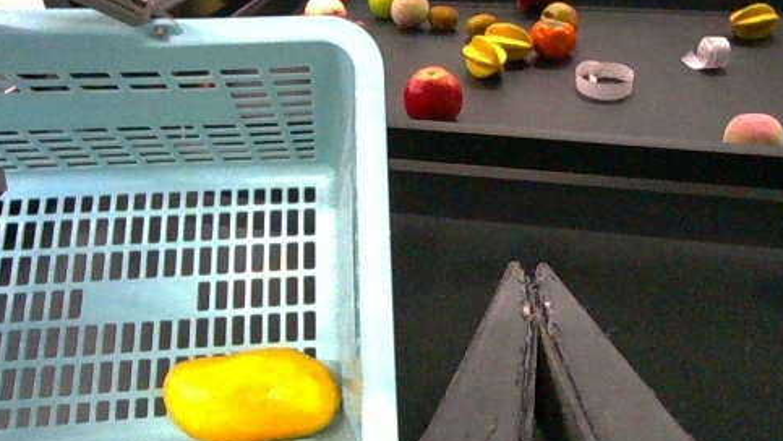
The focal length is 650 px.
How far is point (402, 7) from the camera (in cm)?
137.1
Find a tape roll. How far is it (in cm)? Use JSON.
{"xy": [603, 78], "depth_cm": 112.8}
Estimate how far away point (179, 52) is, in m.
0.374
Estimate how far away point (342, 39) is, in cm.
38.1
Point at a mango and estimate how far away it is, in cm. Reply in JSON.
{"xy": [252, 394], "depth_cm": 44.0}
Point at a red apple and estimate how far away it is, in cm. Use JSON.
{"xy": [435, 93], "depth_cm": 100.3}
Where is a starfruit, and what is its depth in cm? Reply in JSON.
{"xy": [751, 21], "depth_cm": 126.8}
